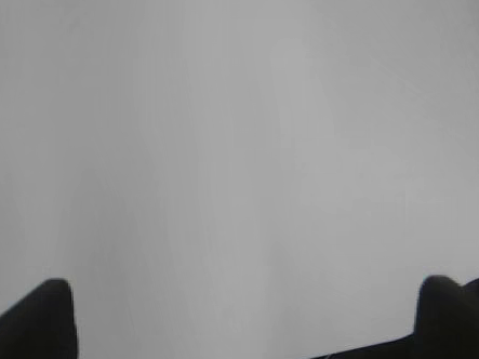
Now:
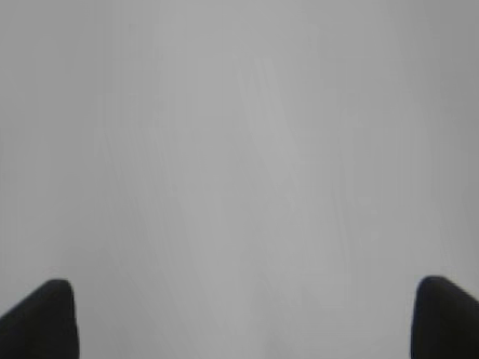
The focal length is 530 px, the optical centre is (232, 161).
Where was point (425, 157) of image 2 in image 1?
[442, 102]
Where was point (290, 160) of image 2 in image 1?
[298, 108]
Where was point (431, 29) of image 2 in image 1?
out of view
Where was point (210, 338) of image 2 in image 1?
[218, 293]
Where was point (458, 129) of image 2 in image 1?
out of view
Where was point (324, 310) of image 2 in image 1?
[330, 266]
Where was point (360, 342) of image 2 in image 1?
[364, 296]
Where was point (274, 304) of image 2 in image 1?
[280, 260]
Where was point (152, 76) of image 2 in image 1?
[148, 10]
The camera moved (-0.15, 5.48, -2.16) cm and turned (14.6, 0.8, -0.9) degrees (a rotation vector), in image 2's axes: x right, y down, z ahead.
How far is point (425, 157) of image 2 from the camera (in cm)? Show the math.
In image 1: (442, 102)
Lens distortion: small
With the camera's turn undone = (442, 102) rotated by (-14.6, -0.8, 0.9) degrees = (434, 241)
Parallax in y = 241 − 157 = 84 px
Pixels from centre = 241 − 161 = 80 px
Depth = (focal length × move down − pixels from centre × move ahead) / parallax = (530 × 5.48 − 80 × (-2.16)) / 84 = (2904.4 − (-172.8)) / 84 = 3077.2 / 84 = 36.6 cm
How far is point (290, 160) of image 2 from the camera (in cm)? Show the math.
In image 1: (298, 108)
Lens distortion: small
With the camera's turn undone = (298, 108) rotated by (-14.6, -0.8, 0.9) degrees = (291, 245)
Parallax in y = 245 − 160 = 85 px
Pixels from centre = 245 − 161 = 84 px
Depth = (focal length × move down − pixels from centre × move ahead) / parallax = (530 × 5.48 − 84 × (-2.16)) / 85 = (2904.4 − (-181.44)) / 85 = 3085.84 / 85 = 36.3 cm
